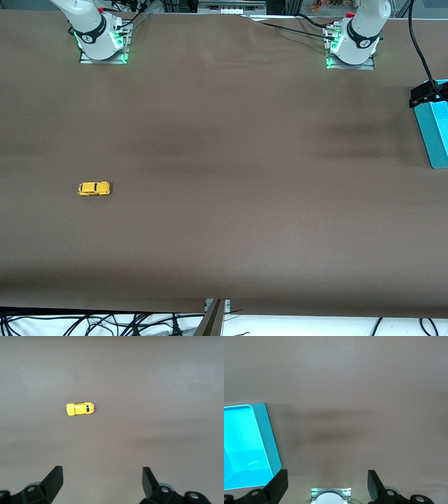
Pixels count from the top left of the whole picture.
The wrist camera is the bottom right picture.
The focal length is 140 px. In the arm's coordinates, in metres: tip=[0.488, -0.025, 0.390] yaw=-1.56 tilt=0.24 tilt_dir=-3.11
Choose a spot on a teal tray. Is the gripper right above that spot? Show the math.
Teal tray: at (266, 437)
Where the gripper would land: (333, 404)
Offset right in the picture ≈ -0.255 m
Offset up in the picture ≈ -0.103 m
Picture right, in the arm's axes = (cos(yaw), sin(yaw)) = (cos(-1.56), sin(-1.56)) = (0.011, -1.000)
Picture up, in the arm's axes = (-sin(yaw), cos(yaw)) = (1.000, 0.011)
Move = offset right × picture right + offset up × picture up = -0.255 × (0.011, -1.000) + (-0.103) × (1.000, 0.011) = (-0.106, 0.254) m
Target = tip + move = (0.488, -0.025) + (-0.106, 0.254) = (0.382, 0.229) m
Distance to move = √((-0.106)² + 0.254²) = 0.275 m
Lined up (within 0.02 m)? 0.275 ≥ 0.02, so no
